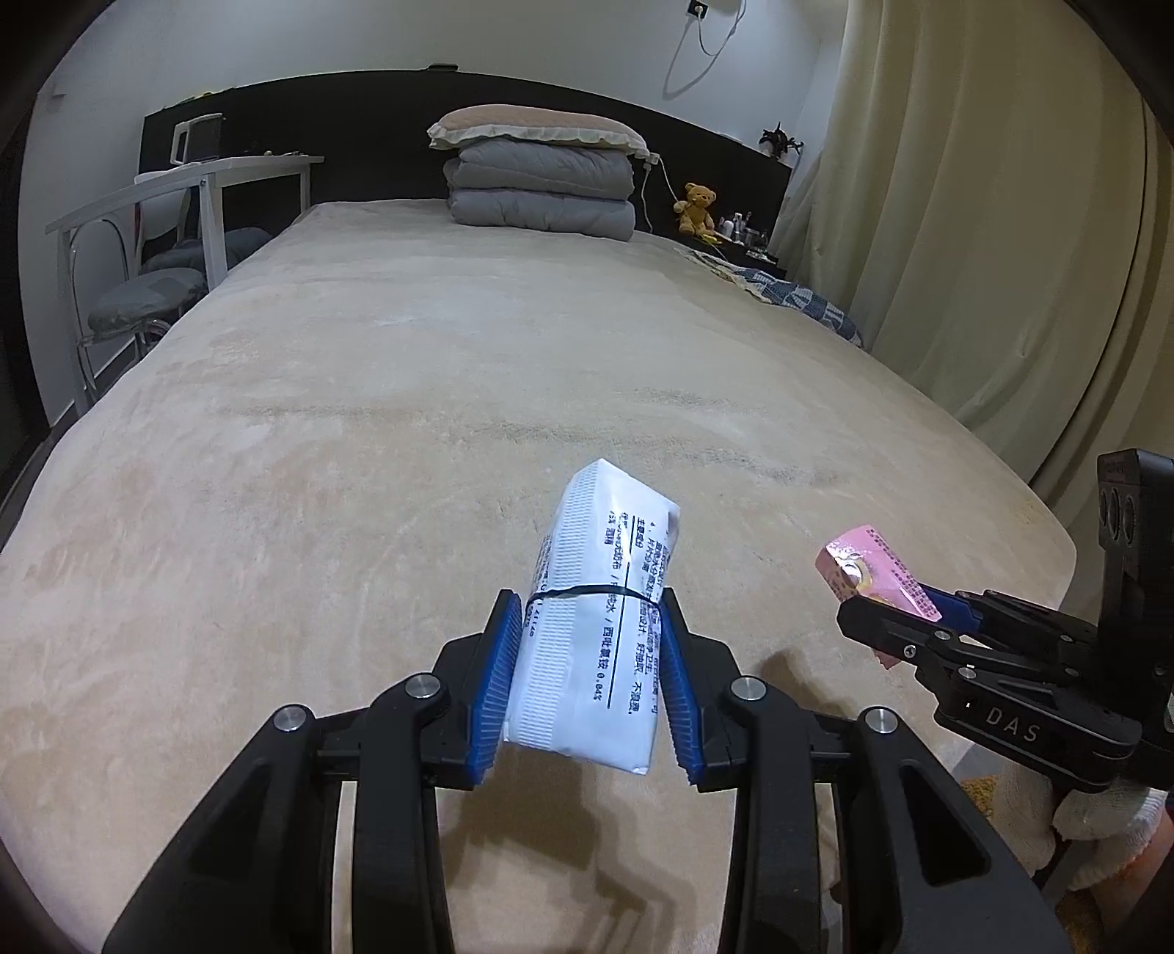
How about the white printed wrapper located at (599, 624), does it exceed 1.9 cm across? yes
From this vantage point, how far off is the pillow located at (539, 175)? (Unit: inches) 44.9
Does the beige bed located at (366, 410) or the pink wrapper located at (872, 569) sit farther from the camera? beige bed
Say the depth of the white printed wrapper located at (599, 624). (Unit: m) 0.103
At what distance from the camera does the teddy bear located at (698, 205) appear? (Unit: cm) 173.4
